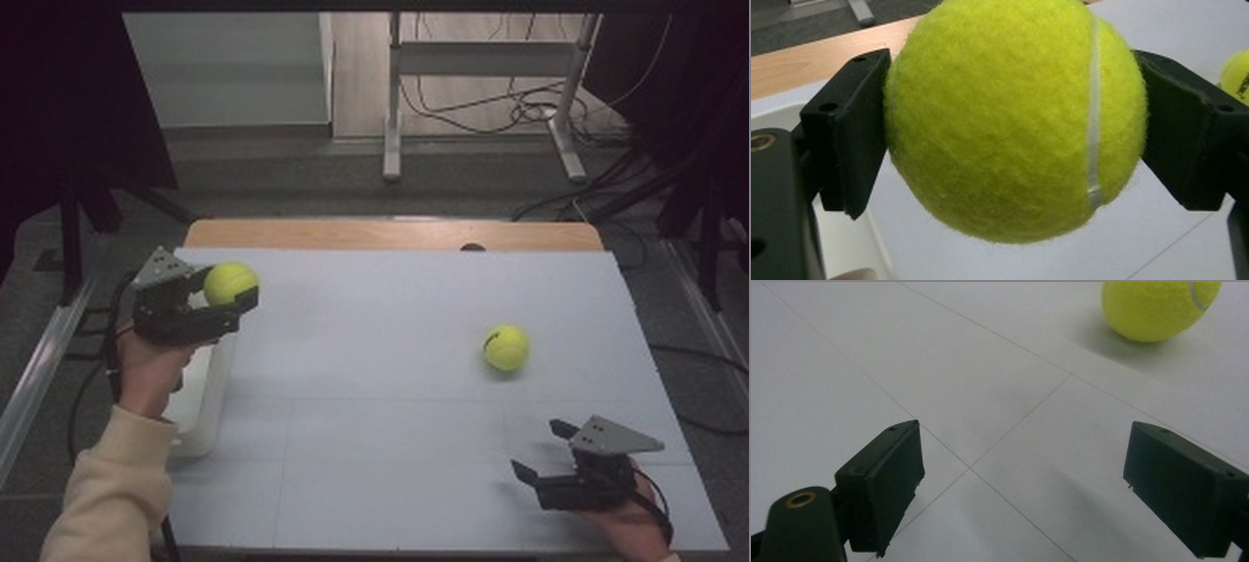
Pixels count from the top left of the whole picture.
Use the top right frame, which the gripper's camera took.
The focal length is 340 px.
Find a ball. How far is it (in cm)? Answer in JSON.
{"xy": [1015, 108], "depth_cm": 7.0}
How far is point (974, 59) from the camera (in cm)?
7.3
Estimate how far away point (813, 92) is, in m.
0.343
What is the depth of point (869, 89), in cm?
8.9
